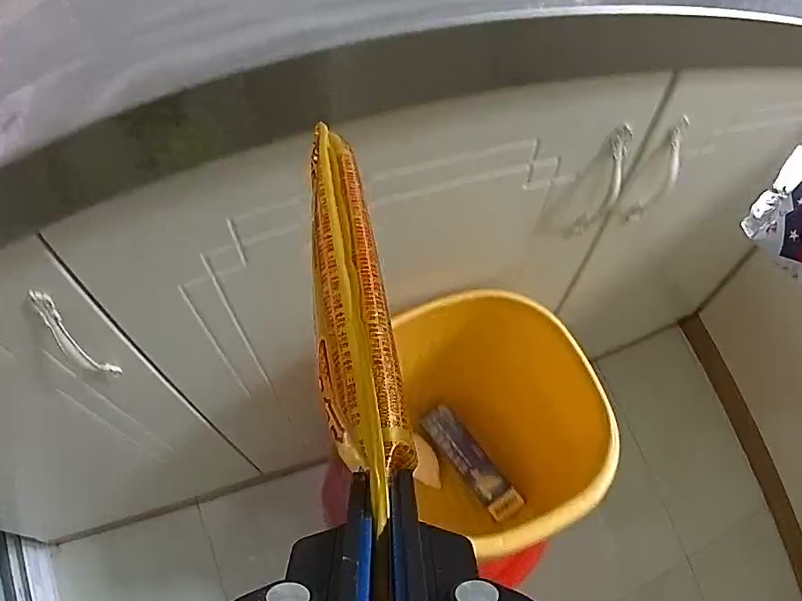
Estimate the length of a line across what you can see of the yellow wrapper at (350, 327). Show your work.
True size ≈ 2.0 cm
Endpoints: (316, 334), (390, 320)
Size in pixels = sqrt((390 - 316)^2 + (334 - 320)^2) = 75 px
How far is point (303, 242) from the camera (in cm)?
35.0
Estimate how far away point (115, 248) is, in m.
0.28
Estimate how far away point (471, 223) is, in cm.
39.7
